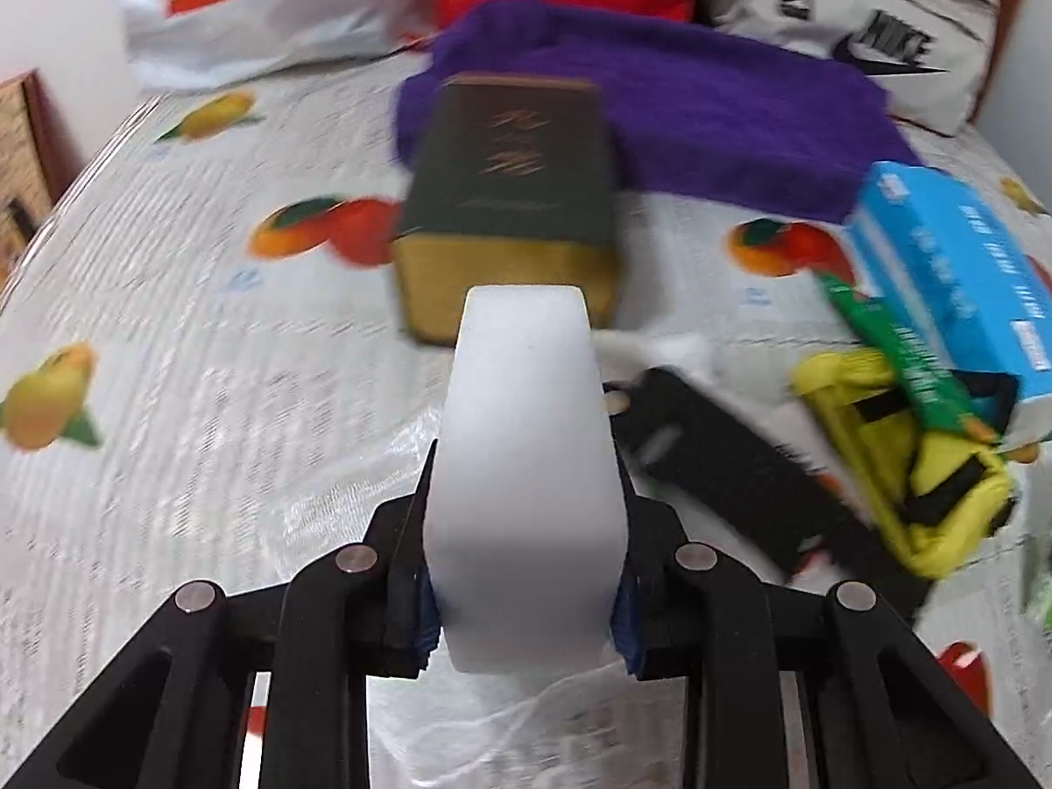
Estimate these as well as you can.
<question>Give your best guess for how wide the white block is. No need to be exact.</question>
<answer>3 cm.</answer>
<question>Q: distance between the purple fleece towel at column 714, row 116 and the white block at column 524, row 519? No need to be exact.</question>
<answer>35 cm.</answer>
